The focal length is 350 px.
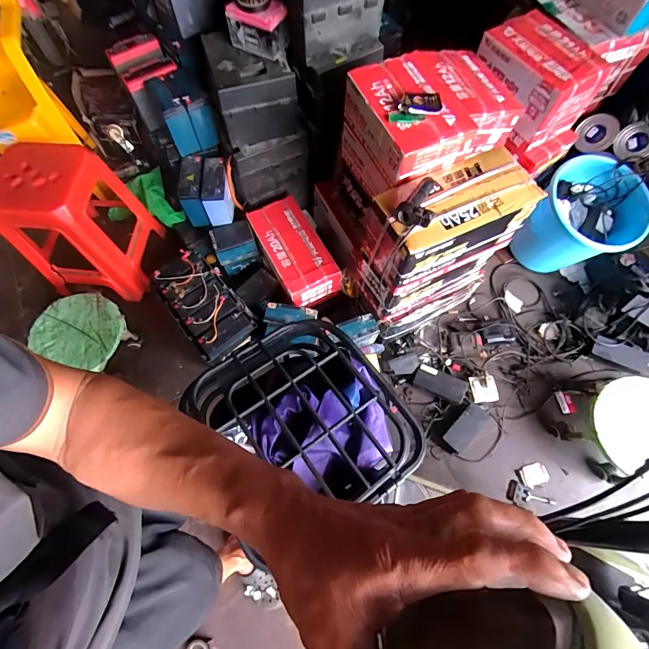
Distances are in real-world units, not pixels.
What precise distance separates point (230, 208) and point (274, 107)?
1.189 ft

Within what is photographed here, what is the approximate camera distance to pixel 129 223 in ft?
4.804

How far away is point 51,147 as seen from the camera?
108.1 centimetres

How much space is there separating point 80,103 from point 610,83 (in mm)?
2041

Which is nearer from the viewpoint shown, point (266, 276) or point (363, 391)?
point (363, 391)

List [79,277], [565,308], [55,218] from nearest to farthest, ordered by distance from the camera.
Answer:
[55,218]
[79,277]
[565,308]

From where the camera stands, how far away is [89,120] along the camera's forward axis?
1.468 metres

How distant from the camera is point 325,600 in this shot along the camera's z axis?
174 millimetres

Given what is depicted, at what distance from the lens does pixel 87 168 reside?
104.1 centimetres

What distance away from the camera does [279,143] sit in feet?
3.941

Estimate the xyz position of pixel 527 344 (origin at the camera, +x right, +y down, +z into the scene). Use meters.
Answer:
(0.728, 0.070, 1.314)

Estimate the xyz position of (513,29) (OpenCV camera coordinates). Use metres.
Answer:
(0.524, -0.825, 1.024)

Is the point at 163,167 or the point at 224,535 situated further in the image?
the point at 163,167

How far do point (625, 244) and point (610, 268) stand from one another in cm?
16.4

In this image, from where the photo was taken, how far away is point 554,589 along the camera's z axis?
154 mm

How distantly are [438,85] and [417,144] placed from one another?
162 millimetres

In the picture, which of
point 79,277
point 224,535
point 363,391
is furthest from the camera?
point 79,277

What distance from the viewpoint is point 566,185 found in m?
1.251

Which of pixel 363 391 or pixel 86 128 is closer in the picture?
pixel 363 391

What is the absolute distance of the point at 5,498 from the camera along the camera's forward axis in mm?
219

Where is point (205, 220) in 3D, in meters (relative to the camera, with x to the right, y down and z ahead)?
(-0.436, -0.380, 1.276)

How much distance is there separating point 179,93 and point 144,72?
5.72 inches

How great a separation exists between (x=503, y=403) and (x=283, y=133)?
1.168m
